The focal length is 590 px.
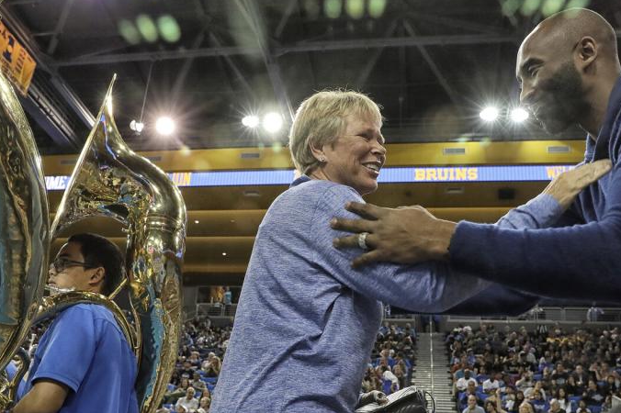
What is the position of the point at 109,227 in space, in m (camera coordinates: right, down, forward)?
(-5.93, 0.64, 18.19)

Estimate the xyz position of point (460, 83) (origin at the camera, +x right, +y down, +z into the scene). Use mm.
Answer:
(3270, -2662, 12786)

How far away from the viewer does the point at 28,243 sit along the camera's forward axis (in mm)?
585

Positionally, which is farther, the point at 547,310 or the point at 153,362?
the point at 547,310

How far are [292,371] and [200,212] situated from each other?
56.7 ft

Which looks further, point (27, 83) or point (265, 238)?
point (27, 83)

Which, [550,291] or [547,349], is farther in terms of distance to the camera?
[547,349]

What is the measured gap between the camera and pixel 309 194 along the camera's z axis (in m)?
1.15

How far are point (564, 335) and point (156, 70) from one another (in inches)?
551

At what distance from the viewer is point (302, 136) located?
1353 mm

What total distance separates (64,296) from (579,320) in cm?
2097

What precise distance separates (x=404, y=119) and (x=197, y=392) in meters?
7.77

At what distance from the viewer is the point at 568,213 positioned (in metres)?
1.34

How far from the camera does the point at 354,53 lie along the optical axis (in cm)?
1216

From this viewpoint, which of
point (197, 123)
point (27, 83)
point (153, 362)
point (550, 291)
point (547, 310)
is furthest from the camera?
point (547, 310)

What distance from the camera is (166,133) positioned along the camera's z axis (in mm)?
13383

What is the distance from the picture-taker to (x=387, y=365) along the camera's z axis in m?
13.3

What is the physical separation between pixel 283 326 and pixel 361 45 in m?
10.5

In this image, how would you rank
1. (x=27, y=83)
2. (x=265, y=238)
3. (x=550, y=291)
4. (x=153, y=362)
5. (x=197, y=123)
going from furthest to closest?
(x=197, y=123)
(x=27, y=83)
(x=153, y=362)
(x=265, y=238)
(x=550, y=291)

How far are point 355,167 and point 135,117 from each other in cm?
1418

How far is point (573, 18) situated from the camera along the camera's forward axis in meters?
1.27

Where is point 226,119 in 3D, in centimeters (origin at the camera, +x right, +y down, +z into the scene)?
(-205, -213, 1499)

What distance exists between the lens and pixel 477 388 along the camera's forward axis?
1315 cm
